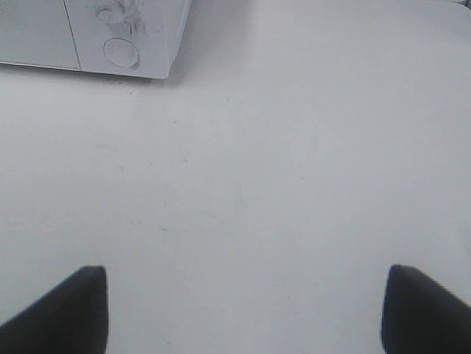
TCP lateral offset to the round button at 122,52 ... Left: 4.7 inches.
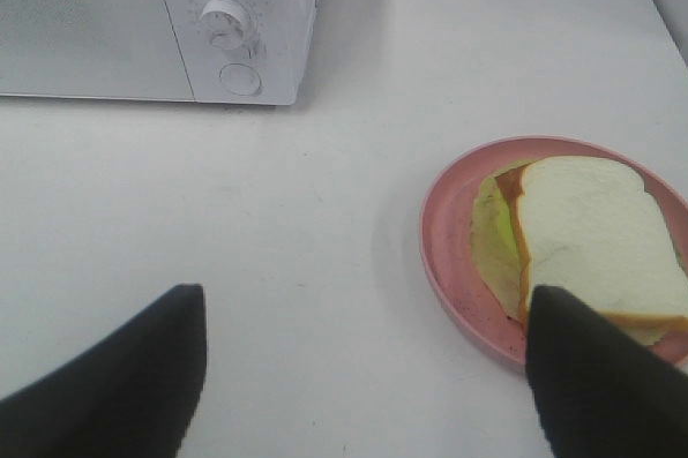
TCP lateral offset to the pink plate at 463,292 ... Right: 2.9 inches.
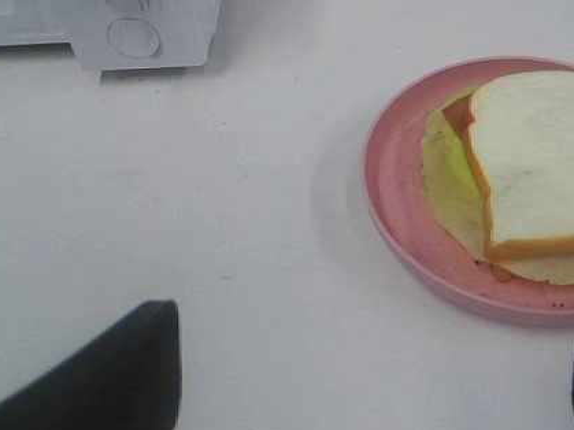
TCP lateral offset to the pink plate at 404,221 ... Right: 0.9 inches.
